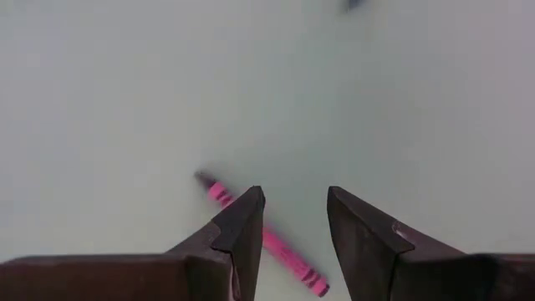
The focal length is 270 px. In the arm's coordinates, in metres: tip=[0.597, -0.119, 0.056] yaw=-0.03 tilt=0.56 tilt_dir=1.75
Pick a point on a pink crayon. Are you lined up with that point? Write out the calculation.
Pink crayon: at (277, 247)
Where the gripper would land: (299, 202)
Error right in the picture: about -0.013 m
Error up in the picture: about -0.026 m
Picture right, in the arm's axes = (cos(yaw), sin(yaw)) = (cos(-0.03), sin(-0.03)) = (1.000, -0.030)
Picture up, in the arm's axes = (-sin(yaw), cos(yaw)) = (0.030, 1.000)
Move = error right * picture right + error up * picture up = -0.013 * (1.000, -0.030) + (-0.026) * (0.030, 1.000) = (-0.014, -0.026) m
New position = tip + move = (0.597, -0.119) + (-0.014, -0.026) = (0.583, -0.145) m
Distance to move = sqrt((-0.014)^2 + (-0.026)^2) = 0.030 m
Lined up (within 0.02 m)? 0.030 >= 0.02, so no
